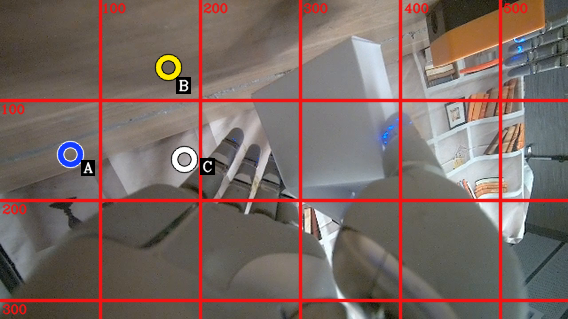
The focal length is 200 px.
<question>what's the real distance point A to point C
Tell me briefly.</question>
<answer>The Euclidean distance from point A to point C measures 21.5 cm.</answer>
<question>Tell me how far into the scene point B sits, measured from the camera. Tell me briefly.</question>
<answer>The camera is separated from point B by 13.8 cm.</answer>
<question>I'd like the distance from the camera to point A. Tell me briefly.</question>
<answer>From the viewpoint of this photo, point A is 27.8 cm away.</answer>
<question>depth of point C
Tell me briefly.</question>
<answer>The estimated depth of point C from the camera is 48.7 cm.</answer>
